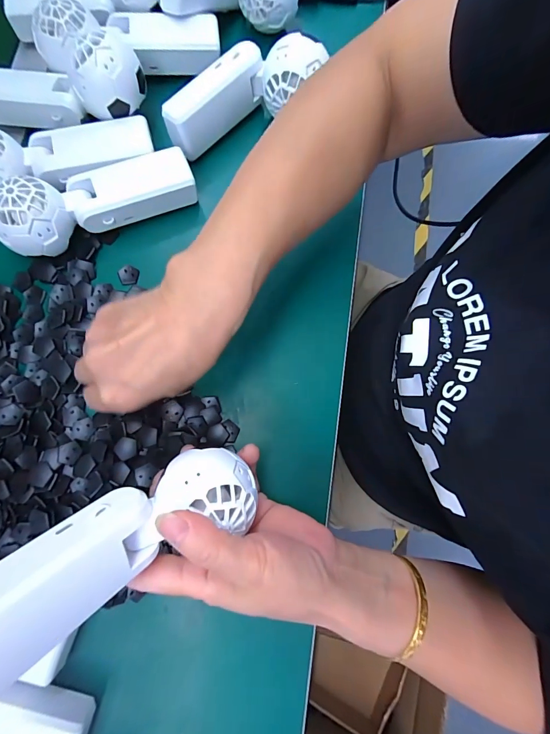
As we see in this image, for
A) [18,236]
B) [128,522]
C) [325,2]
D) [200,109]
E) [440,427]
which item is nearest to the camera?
[128,522]

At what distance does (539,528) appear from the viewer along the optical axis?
158 millimetres

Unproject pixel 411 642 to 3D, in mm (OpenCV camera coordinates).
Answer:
(82, 167, 203)

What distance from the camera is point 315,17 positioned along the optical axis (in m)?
0.392

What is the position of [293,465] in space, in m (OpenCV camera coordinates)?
(0.015, 0.083, 0.281)

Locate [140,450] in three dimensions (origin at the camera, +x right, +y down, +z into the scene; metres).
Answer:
(-0.111, 0.070, 0.272)

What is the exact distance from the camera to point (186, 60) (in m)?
0.341

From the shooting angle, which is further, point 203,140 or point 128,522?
point 203,140

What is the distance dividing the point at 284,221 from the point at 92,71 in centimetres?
23.2

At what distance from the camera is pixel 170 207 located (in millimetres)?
316

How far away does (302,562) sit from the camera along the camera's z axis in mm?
188

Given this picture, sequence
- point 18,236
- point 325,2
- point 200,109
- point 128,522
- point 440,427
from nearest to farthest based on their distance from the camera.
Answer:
point 128,522 → point 440,427 → point 18,236 → point 200,109 → point 325,2

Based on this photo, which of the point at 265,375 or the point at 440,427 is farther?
the point at 265,375

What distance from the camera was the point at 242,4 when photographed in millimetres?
350

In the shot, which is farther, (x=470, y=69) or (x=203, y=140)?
(x=203, y=140)

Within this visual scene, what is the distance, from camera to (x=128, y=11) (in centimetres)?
33.0

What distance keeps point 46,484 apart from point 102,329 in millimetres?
140

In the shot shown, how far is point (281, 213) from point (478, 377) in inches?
5.79

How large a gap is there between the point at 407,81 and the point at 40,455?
1.189 ft

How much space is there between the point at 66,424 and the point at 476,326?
0.311 meters

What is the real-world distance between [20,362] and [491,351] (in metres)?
0.356

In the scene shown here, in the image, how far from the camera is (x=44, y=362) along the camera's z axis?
28.6cm

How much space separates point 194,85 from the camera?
0.305 meters
